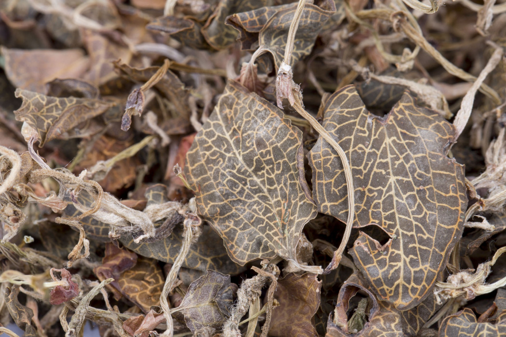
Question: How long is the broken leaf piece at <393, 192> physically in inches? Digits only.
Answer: 1.0

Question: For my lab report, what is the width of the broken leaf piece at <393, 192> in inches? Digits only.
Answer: 0.7

